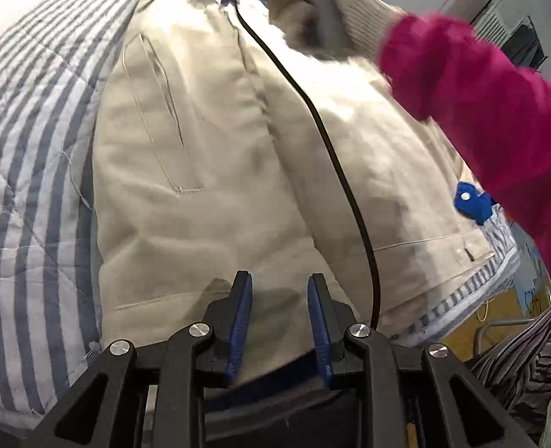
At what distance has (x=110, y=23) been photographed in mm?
214

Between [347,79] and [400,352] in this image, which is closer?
[400,352]

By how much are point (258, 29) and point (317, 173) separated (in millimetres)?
292

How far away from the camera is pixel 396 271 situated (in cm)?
19.9

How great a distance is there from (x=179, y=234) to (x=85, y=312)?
0.07m

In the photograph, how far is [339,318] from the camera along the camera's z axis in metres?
0.09

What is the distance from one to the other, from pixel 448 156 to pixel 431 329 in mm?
291

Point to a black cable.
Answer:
[321,127]

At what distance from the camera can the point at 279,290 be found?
5.27 inches

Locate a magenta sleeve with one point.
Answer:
(513,123)

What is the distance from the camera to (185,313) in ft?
0.36

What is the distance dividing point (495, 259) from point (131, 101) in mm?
501

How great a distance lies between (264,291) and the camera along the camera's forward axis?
0.13 m

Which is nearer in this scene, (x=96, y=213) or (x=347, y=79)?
(x=96, y=213)

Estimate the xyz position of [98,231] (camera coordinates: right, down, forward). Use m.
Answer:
(-0.095, 0.004, 0.119)

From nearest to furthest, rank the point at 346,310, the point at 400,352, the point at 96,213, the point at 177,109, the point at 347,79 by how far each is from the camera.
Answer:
the point at 400,352 → the point at 346,310 → the point at 96,213 → the point at 177,109 → the point at 347,79

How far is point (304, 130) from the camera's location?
233mm

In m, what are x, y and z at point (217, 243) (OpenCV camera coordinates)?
(-0.030, 0.010, 0.133)

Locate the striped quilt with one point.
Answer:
[9,183]

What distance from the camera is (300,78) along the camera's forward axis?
11.44 inches
